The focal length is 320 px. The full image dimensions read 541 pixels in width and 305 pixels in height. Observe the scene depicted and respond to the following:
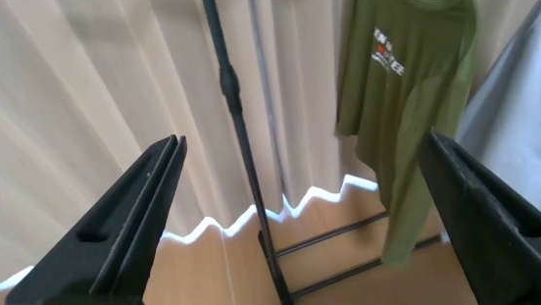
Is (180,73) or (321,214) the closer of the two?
(180,73)

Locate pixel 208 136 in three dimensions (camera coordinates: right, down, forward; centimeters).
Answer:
(-17.5, -4.4, 90.6)

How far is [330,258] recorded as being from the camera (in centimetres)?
115.1

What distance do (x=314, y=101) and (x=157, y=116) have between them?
1.372 ft

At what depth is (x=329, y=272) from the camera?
3.681 feet

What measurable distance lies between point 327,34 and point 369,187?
2.383 ft

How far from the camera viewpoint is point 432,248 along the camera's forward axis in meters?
1.15

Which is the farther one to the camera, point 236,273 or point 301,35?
point 236,273

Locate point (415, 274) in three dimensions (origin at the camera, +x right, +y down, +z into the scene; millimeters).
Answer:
(507, 427, 1095)

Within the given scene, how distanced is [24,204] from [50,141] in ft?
0.86

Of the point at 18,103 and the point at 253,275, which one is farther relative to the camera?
the point at 253,275

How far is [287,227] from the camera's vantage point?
1.21m

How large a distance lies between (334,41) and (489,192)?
0.66 m

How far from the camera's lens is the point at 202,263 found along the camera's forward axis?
1211mm

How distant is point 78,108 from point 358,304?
101.8 cm

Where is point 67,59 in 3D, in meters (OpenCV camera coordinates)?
(-0.433, -0.198, 0.687)

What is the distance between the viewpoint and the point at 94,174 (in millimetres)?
931

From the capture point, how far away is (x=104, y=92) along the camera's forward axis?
760 mm

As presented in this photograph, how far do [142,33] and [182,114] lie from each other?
0.728ft

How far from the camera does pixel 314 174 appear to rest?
44.02 inches

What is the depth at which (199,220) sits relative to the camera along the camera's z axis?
1224mm
